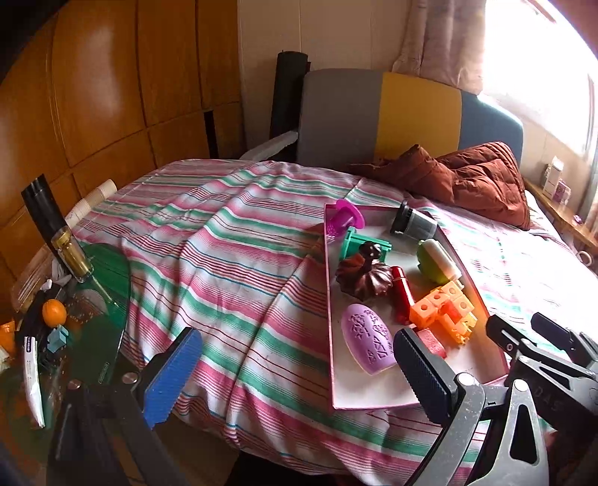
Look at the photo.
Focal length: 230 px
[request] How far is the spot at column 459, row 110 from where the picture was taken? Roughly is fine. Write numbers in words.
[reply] Sixty-five centimetres.
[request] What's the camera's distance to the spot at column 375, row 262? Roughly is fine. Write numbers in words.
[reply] Twenty-five centimetres.
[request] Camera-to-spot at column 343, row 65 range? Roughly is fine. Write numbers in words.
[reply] Eighty-seven centimetres.
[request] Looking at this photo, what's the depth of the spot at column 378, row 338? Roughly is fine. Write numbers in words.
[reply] Nineteen centimetres.
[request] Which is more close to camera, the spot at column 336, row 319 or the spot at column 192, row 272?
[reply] The spot at column 336, row 319.
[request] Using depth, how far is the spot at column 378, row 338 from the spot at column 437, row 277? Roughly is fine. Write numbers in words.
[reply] Twelve centimetres.
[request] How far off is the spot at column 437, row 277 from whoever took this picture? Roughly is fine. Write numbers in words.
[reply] Twenty-four centimetres.
